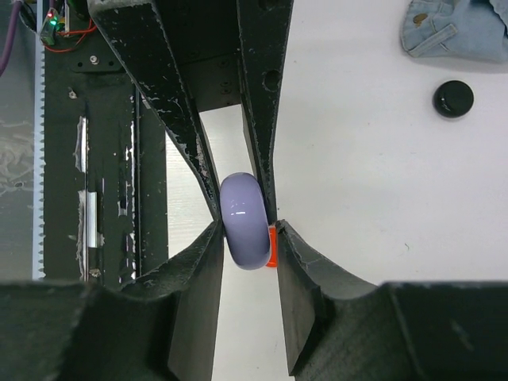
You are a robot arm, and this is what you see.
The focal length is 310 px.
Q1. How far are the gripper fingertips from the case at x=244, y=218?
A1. about 0.8 centimeters

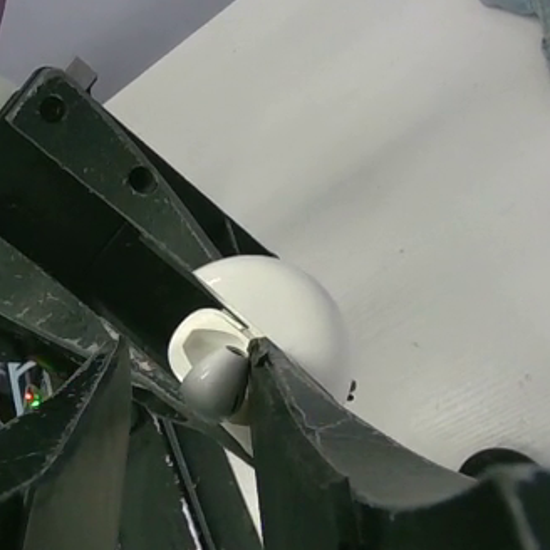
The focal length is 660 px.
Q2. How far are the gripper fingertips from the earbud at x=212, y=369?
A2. about 1.1 centimeters

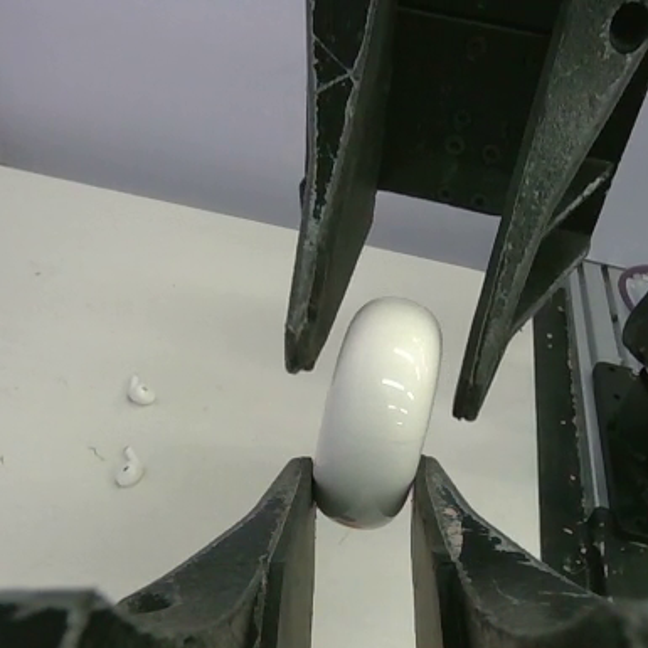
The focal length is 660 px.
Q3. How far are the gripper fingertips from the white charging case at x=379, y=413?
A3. about 3.6 centimeters

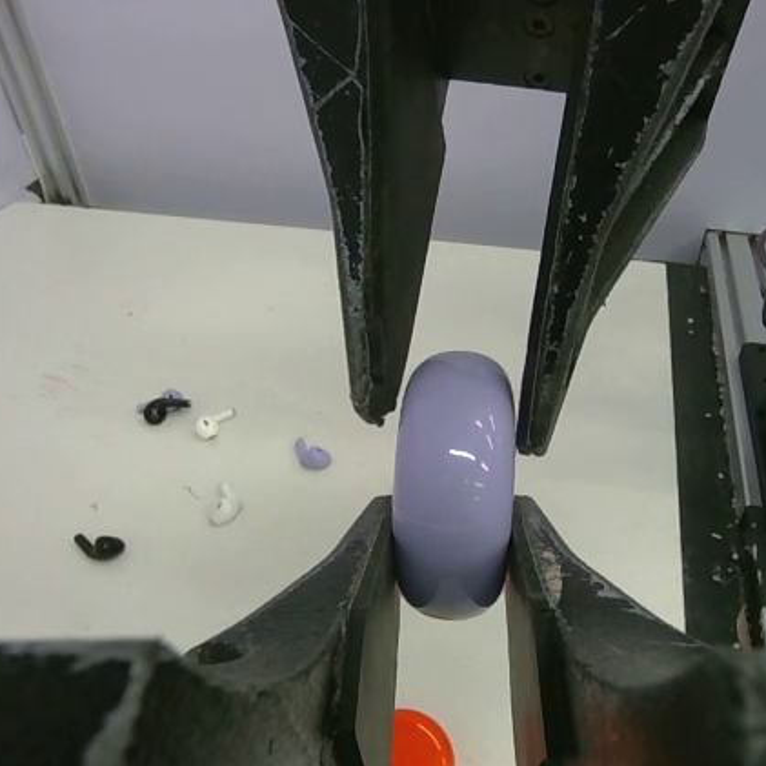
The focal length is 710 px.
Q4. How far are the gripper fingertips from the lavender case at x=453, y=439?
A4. about 3.7 centimeters

